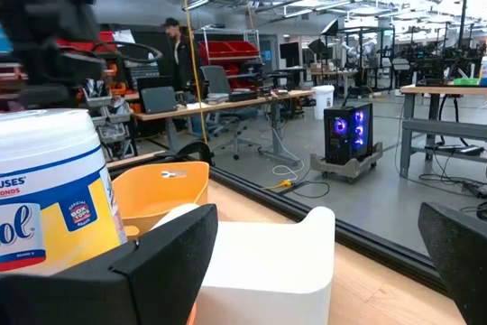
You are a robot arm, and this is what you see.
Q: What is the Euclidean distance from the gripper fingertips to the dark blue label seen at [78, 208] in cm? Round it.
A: 14
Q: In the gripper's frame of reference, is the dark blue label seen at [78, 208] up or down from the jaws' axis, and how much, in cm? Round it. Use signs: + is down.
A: 3
